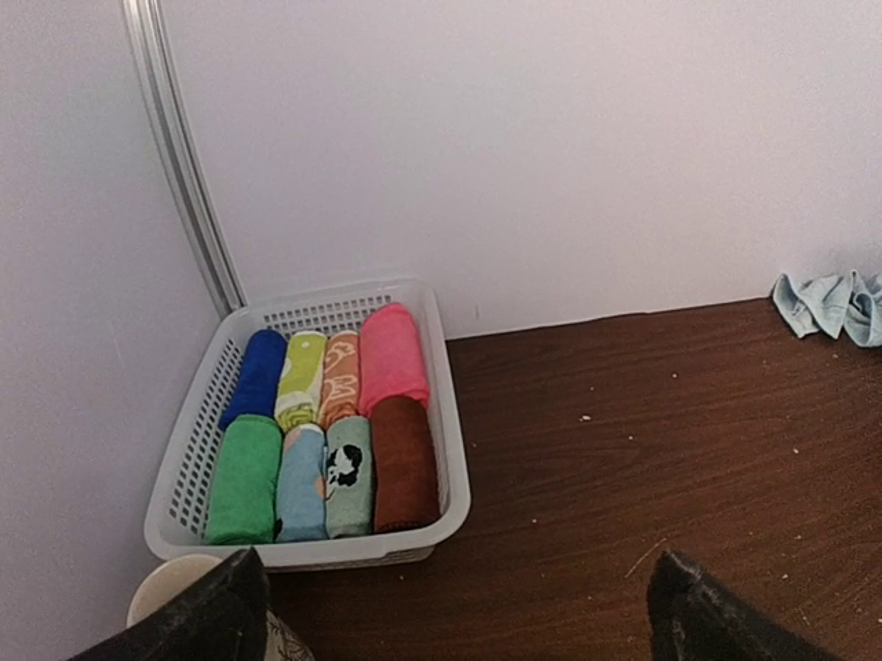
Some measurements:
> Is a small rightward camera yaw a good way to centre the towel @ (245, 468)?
No.
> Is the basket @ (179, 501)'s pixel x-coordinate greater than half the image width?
No.
